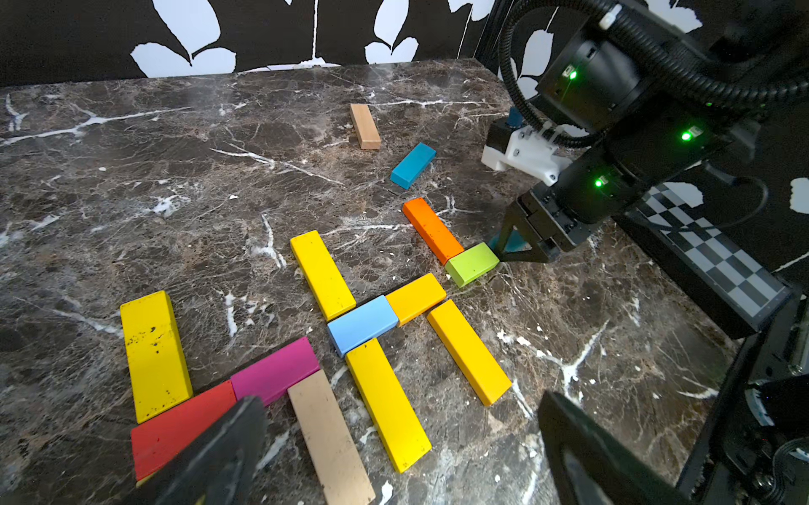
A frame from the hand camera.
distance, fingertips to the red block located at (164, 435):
7.5 inches.
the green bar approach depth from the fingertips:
8.9 inches.
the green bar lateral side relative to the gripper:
Right.
